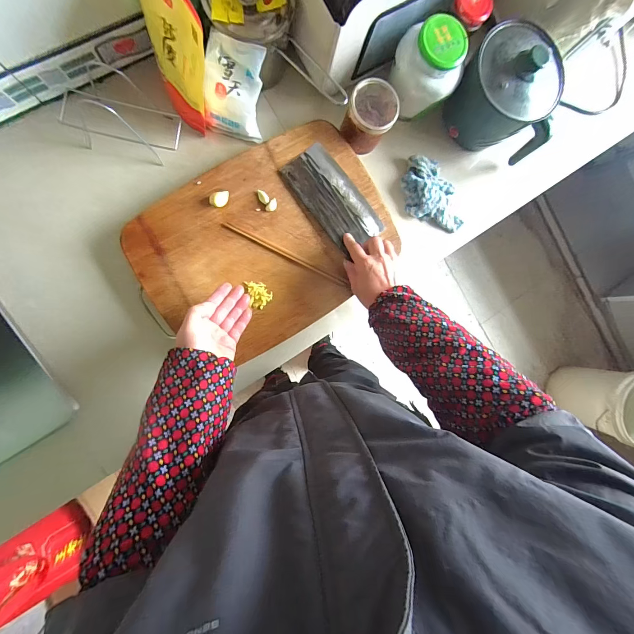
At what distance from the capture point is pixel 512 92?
0.515m

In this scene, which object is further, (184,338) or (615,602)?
(184,338)

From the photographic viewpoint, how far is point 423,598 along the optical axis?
157 mm

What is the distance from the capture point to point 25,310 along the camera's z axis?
0.500m

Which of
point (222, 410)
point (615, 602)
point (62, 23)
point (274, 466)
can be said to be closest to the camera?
point (615, 602)

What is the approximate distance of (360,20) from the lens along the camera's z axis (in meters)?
0.489

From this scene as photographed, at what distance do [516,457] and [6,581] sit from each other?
0.994m

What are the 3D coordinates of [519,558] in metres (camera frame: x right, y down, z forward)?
(0.108, 0.129, 0.165)

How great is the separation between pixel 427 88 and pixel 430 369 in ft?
1.554

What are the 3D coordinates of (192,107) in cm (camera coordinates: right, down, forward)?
(-20.0, -33.8, 49.8)

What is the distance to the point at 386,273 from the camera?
486 mm

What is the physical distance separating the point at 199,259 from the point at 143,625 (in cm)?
45.0

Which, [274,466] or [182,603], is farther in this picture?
[274,466]

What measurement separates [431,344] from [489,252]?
1336 millimetres

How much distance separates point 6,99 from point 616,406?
2.103 meters

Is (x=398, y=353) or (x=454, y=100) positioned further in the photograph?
(x=454, y=100)

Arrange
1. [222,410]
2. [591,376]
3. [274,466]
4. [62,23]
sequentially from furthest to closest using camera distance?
[591,376] → [62,23] → [222,410] → [274,466]

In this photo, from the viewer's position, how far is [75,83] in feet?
1.631

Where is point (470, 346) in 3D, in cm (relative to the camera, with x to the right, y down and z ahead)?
(19.3, 3.8, 39.0)

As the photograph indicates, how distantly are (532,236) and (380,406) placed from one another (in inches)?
60.36

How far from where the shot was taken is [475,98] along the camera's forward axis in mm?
546

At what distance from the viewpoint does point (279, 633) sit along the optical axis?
0.520ft

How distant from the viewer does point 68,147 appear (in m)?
0.506
